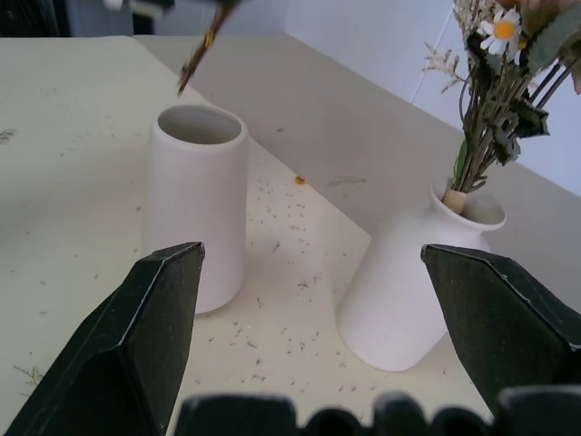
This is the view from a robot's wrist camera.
**From the camera, how far is the point at (123, 175)? Use a full sentence.**
The distance between the lens and the point at (123, 175) is 38 cm.

**How far from the camera would you say the point at (358, 322) is? Use a full sentence.**
The range from the camera to the point at (358, 322) is 26 cm.

**Let me know the depth of the point at (174, 207). Use a full sentence.**
The distance between the camera and the point at (174, 207) comes out to 21 cm.

**What's the camera's distance to the point at (308, 16)? Use a full sentence.**
The camera sees the point at (308, 16) at a depth of 82 cm.

**How far apart are the point at (366, 202) and the point at (174, 207) in real space, point to point? Use a full sentence.**
The Euclidean distance from the point at (366, 202) to the point at (174, 207) measures 29 cm.

**How far away from the viewer does the point at (123, 218) sit? Use a full sentence.**
The point at (123, 218) appears at a camera distance of 33 cm.

